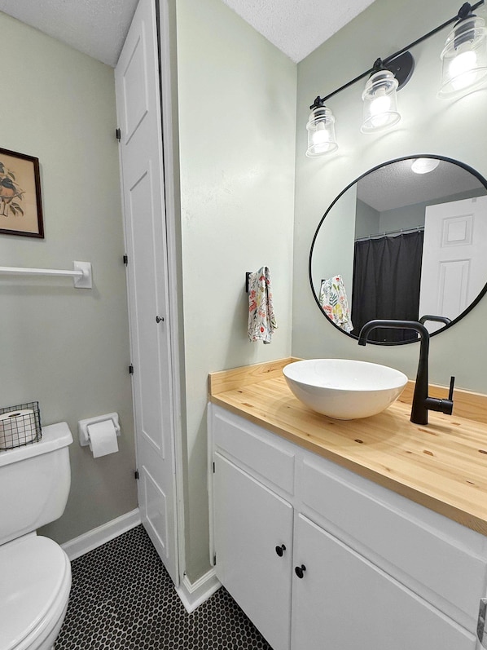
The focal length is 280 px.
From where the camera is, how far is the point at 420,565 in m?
0.57

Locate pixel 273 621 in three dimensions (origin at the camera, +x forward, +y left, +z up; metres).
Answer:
(0.95, -0.11, -1.05)

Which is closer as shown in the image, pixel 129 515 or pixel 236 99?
pixel 236 99

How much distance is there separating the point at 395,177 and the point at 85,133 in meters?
1.49

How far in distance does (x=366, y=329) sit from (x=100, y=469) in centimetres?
159

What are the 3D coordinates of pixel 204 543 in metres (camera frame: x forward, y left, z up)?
(1.25, 0.18, -1.00)

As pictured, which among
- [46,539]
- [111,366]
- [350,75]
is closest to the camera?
[46,539]

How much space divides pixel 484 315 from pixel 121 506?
2035 millimetres

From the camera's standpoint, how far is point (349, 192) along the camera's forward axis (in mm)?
1290

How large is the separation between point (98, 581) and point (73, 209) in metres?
1.84

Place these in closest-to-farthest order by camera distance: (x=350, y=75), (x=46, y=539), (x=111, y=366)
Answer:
(x=46, y=539)
(x=350, y=75)
(x=111, y=366)

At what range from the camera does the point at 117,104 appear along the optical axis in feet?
4.94

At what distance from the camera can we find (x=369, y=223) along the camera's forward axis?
4.08ft

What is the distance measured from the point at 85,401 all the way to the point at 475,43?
2.11 m

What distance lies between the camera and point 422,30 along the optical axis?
105cm

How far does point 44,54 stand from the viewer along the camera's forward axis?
1.33m

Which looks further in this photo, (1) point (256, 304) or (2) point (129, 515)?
(2) point (129, 515)

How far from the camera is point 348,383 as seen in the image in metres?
1.15

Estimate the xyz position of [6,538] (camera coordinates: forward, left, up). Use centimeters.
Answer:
(107, 92, -83)

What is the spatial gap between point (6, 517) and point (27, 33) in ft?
6.68

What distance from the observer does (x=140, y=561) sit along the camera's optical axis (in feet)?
4.69

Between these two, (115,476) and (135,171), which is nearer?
(135,171)

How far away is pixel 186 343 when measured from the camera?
1125 millimetres
